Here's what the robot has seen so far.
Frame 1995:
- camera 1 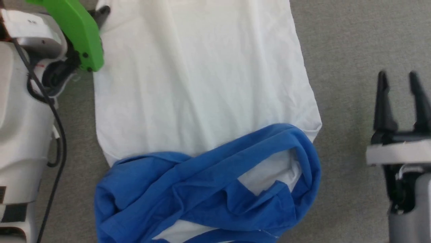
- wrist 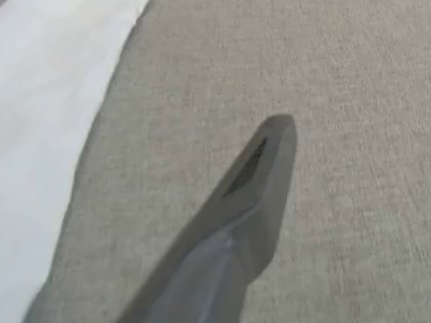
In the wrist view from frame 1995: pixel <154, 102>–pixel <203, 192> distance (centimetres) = 5.5
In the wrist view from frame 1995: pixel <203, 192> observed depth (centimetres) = 17.3
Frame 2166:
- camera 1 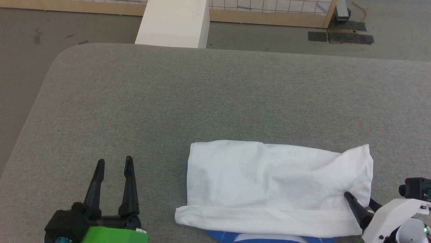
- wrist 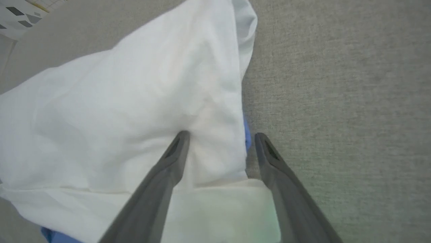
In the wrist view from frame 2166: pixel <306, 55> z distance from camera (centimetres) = 10.9
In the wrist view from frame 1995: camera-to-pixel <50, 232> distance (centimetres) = 17.5
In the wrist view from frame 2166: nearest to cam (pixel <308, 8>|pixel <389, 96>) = pixel <389, 96>
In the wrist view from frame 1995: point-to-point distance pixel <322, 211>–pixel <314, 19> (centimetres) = 11.5
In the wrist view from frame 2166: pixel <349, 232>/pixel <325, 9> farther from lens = pixel <325, 9>
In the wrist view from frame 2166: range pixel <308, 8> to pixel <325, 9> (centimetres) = 1.1
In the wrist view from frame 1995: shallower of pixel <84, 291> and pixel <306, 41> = pixel <84, 291>
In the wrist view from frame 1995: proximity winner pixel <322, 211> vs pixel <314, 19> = pixel <322, 211>
